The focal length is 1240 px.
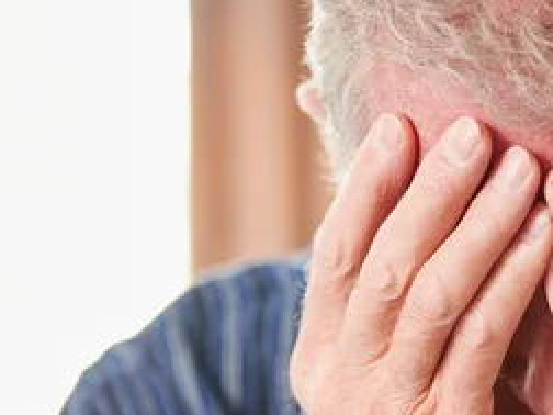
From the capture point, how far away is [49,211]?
2.38 metres

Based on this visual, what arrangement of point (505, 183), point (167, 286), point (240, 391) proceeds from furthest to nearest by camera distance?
point (167, 286)
point (240, 391)
point (505, 183)

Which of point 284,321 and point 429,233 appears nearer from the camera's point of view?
point 429,233

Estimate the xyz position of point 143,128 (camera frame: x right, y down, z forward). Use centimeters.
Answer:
(-25, -15, 237)

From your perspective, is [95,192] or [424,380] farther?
[95,192]

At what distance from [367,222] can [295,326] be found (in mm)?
318

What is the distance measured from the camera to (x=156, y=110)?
2366mm

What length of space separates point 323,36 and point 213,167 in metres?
1.44

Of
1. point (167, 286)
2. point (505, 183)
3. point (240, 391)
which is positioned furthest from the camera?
point (167, 286)

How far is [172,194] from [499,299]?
5.47 ft

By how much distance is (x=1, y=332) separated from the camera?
2.39 meters

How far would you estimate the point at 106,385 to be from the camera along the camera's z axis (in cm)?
105

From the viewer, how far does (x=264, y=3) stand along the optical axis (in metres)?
2.34

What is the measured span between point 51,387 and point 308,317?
1.64 meters

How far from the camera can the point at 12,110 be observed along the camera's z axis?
2394mm

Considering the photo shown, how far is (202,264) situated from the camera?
2292mm

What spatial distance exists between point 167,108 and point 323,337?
1584 mm

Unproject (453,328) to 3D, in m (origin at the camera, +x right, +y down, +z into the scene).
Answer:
(0.11, 0.07, 0.75)

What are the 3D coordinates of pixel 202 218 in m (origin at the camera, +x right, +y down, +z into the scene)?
(-0.13, 0.02, 2.29)

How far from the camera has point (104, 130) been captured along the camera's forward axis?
2370 mm

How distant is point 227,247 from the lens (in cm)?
230

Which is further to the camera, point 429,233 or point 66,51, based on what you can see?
point 66,51

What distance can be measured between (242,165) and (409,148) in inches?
61.2
